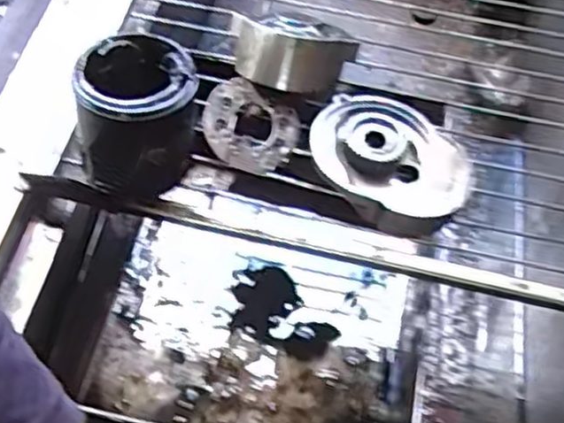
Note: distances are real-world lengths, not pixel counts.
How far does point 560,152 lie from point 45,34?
422 millimetres

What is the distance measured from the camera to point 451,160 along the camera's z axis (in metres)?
0.495

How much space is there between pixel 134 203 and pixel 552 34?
391mm

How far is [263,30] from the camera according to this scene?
1.655 feet

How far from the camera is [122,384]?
610mm

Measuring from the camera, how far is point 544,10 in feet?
2.081

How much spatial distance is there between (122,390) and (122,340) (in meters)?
0.046

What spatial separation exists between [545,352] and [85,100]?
0.422m

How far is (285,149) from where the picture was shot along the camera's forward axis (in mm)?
514

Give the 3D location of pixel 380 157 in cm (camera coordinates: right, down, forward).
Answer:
(6.8, -3.8, 49.5)

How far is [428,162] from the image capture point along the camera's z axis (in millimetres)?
498

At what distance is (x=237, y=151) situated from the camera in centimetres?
50.7

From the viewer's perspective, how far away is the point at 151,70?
0.462 metres

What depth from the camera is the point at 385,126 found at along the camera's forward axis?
1.631 ft

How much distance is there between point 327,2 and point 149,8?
156 millimetres

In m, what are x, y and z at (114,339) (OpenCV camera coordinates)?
(-0.152, 0.115, 0.631)

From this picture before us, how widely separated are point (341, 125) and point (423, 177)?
2.67 inches

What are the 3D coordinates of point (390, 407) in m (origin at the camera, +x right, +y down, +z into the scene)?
(0.091, 0.165, 0.608)
